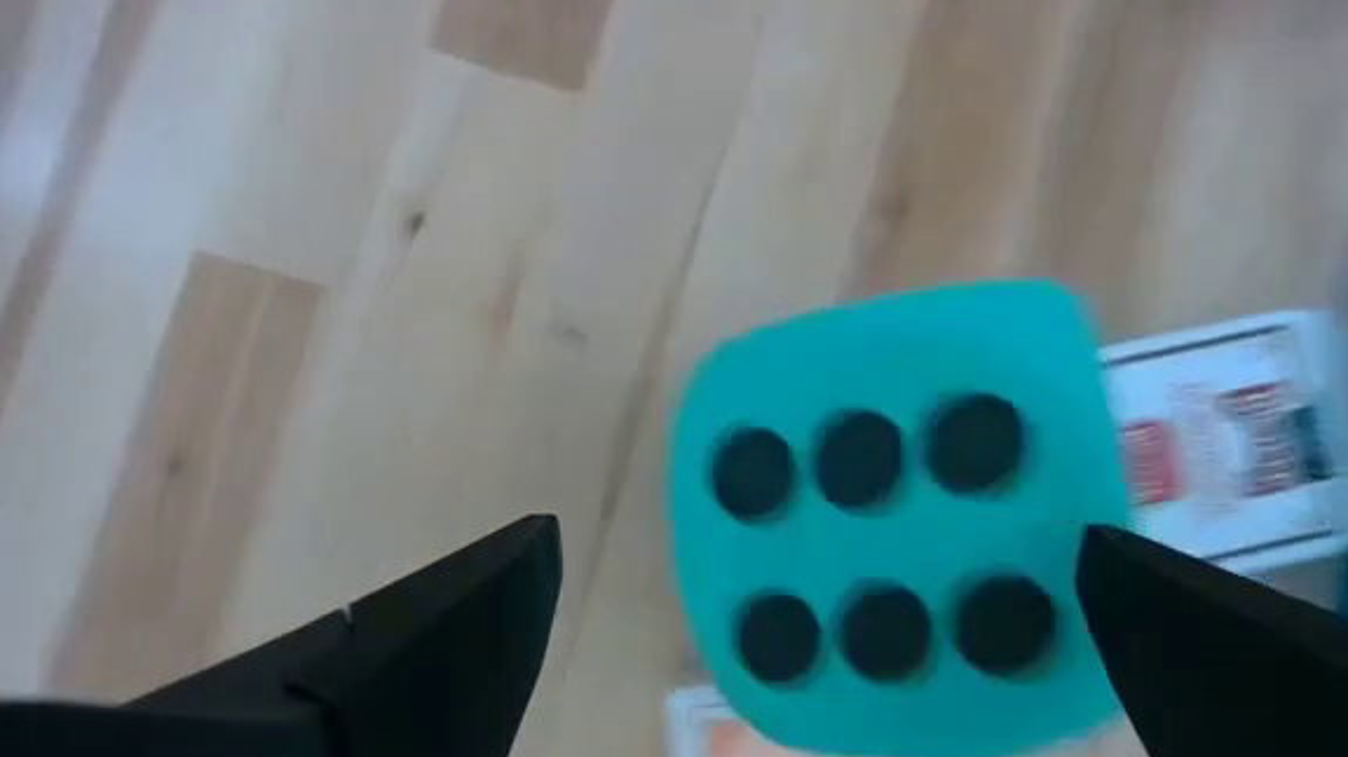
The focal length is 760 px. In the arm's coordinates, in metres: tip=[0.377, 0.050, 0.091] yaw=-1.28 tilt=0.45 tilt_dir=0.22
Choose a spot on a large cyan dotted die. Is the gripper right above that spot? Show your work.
Large cyan dotted die: pixel (899, 472)
Where the gripper would land: (811, 542)
Offset right in the picture ≈ 0.014 m
Offset up in the picture ≈ 0.012 m
Picture right, in the arm's axes = (cos(yaw), sin(yaw)) = (cos(-1.28), sin(-1.28)) = (0.287, -0.958)
Picture up, in the arm's axes = (-sin(yaw), cos(yaw)) = (0.958, 0.287)
Move = offset right · picture right + offset up · picture up = 0.014 · (0.287, -0.958) + 0.012 · (0.958, 0.287) = (0.016, -0.010) m
Target = tip + move = (0.377, 0.050) + (0.016, -0.010) = (0.393, 0.040) m
Distance to move = √(0.016² + (-0.010)²) = 0.019 m
Lined up (within 0.02 m)? 0.019 < 0.02, so yes
